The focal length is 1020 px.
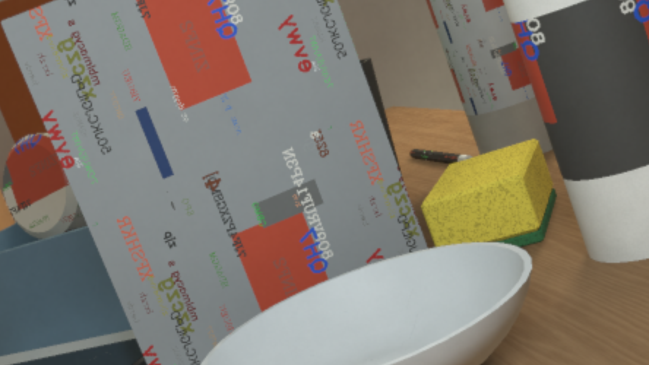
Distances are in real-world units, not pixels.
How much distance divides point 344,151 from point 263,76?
0.055 meters

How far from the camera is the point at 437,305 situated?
1.493ft

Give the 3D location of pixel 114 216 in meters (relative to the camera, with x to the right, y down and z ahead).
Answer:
(-0.102, 0.017, 0.492)

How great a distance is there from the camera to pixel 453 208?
0.538 meters

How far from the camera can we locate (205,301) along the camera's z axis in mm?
506

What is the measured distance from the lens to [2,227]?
1055 millimetres

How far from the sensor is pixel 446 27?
0.748 metres

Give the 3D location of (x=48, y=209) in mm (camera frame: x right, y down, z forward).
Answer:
(-197, 19, 718)

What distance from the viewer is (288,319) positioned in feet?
1.537

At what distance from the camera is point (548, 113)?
464mm

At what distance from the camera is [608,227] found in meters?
0.461

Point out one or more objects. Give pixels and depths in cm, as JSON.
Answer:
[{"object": "bowl", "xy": [370, 336], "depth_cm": 46.1}, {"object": "box", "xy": [217, 135], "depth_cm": 50.1}]
